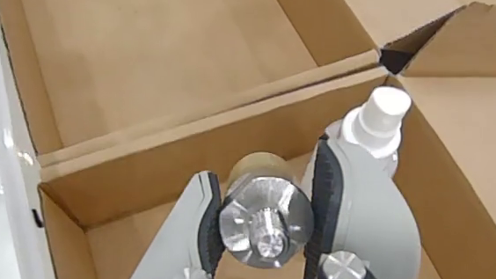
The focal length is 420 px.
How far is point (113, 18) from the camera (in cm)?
34.2
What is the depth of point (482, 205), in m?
0.231
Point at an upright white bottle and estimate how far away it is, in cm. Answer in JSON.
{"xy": [375, 121], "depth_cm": 16.5}
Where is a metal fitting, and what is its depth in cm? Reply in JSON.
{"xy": [258, 231], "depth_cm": 11.2}
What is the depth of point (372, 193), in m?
0.105
